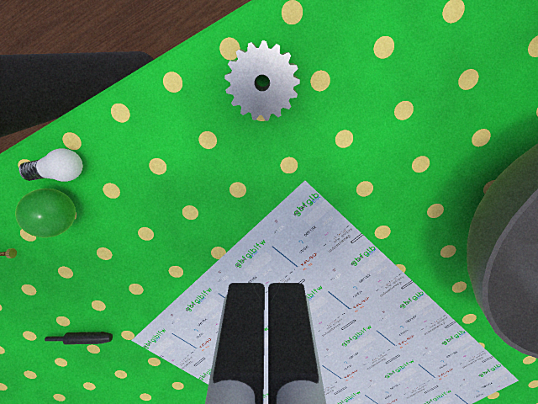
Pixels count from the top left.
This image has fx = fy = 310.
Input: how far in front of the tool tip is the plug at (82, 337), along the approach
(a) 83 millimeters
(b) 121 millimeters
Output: (b)
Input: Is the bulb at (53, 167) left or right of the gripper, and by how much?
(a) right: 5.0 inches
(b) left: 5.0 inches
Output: (b)
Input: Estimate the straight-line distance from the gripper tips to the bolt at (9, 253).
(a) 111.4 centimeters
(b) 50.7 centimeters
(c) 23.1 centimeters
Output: (c)
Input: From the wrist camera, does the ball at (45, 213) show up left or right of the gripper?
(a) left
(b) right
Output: (a)
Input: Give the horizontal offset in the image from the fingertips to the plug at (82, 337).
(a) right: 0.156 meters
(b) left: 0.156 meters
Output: (b)
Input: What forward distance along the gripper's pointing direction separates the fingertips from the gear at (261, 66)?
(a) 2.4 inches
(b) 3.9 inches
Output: (b)
